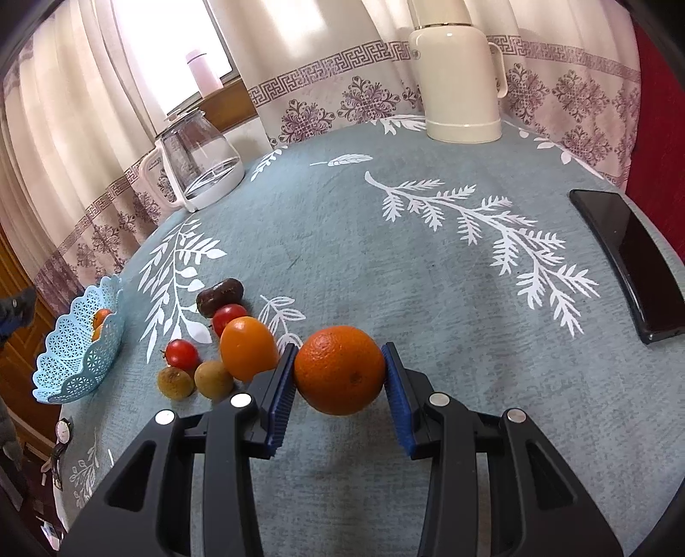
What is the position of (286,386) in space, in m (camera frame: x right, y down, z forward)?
(-0.020, 0.039, 0.091)

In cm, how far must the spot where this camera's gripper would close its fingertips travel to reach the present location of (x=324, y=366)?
3.4

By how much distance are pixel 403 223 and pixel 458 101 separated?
0.767ft

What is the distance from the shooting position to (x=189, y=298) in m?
0.250

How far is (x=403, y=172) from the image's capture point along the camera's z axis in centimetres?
28.2

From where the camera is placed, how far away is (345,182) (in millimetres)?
302

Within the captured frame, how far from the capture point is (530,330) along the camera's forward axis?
11.9 cm

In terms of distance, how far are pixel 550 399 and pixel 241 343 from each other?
173 millimetres

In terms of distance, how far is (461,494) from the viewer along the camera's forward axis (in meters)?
0.040

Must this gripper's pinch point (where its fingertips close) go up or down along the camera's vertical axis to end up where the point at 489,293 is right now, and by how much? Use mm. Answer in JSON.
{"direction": "up", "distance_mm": 30}

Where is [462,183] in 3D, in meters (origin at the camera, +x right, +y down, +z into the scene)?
(0.125, -0.101, 0.235)

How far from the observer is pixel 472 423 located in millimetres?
62

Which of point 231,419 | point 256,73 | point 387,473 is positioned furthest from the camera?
point 256,73

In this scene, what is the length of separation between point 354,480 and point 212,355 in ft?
0.467

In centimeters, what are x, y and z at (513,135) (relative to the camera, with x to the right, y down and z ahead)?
(26.4, -22.5, 29.1)

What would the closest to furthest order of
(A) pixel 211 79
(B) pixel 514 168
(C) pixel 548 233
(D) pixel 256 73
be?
(C) pixel 548 233, (B) pixel 514 168, (D) pixel 256 73, (A) pixel 211 79

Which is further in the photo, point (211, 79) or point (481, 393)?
point (211, 79)

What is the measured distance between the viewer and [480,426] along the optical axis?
0.212 ft

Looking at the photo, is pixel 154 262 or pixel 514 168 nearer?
pixel 514 168

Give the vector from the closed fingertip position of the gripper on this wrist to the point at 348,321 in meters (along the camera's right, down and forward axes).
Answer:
(0.004, -0.012, 0.038)

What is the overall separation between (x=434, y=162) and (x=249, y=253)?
241mm

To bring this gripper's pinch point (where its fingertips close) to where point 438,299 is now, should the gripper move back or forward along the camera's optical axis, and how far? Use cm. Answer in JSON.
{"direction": "forward", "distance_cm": 2.7}

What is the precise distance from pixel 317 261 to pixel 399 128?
0.348 meters

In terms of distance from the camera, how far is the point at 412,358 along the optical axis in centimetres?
13.6

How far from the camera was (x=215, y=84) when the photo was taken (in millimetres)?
495

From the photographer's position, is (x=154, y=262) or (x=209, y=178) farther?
(x=209, y=178)

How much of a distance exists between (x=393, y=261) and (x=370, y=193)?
11.1cm
